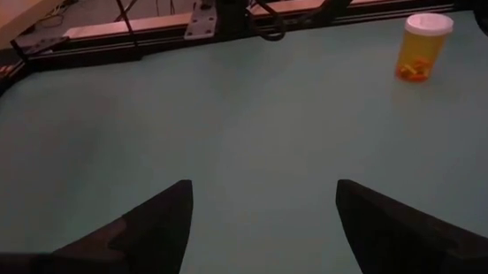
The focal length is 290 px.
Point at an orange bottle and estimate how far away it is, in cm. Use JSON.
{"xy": [422, 48], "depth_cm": 31.5}
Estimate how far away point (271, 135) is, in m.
0.310
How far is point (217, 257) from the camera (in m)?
0.222
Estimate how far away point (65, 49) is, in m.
0.527
